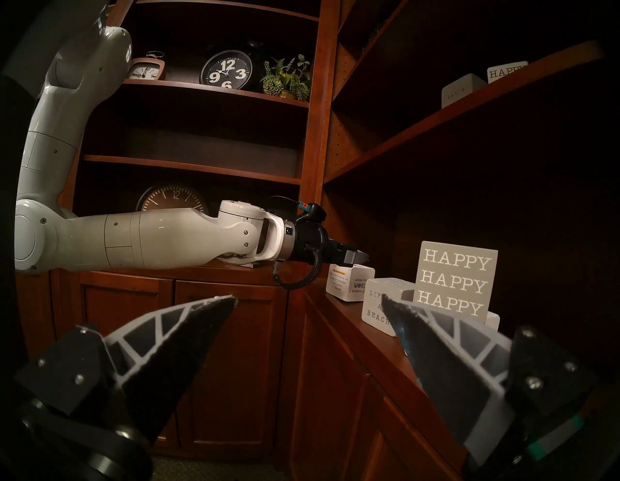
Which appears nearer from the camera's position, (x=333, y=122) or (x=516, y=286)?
(x=516, y=286)

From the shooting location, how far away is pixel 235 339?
0.724 m

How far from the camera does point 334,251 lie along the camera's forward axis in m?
0.425

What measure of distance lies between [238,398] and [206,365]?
16.4 centimetres

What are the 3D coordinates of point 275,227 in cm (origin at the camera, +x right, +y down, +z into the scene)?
(-5.5, -1.6, 40.8)

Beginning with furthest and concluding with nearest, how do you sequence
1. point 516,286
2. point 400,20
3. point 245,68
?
point 245,68, point 516,286, point 400,20

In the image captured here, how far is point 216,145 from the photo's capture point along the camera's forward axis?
3.032 ft

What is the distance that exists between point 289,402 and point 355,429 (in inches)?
19.17

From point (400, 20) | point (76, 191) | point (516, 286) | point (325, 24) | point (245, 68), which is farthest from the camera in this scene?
point (245, 68)

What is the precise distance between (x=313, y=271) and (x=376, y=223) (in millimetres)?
456

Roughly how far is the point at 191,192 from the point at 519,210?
34.90 inches

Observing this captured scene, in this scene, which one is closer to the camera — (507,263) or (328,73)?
(507,263)

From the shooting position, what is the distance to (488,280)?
0.684ft

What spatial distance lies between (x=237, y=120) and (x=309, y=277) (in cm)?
75.5

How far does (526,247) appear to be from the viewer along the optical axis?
36.8 centimetres

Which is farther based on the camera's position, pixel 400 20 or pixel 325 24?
pixel 325 24

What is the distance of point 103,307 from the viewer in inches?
24.80

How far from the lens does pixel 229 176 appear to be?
28.11 inches

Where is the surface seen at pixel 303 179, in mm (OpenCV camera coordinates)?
(-9, -174, 722)

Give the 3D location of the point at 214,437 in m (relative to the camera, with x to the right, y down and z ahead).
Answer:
(-0.328, 0.722, 0.720)

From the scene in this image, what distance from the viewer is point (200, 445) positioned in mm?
704

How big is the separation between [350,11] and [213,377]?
1200 mm

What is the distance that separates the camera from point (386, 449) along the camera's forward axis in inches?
9.36
